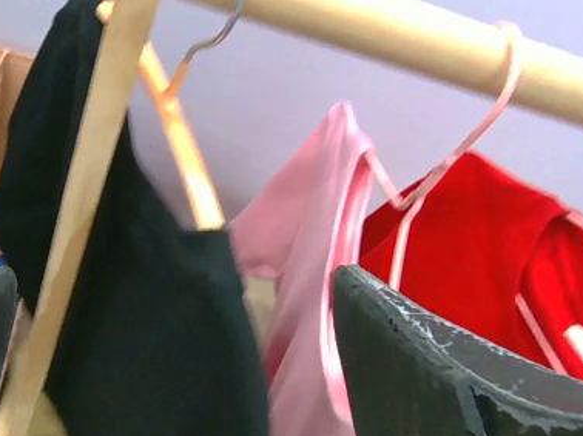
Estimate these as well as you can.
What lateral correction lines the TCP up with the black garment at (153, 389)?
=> 0.8 in left
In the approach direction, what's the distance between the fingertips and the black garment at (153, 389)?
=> 2.2 in
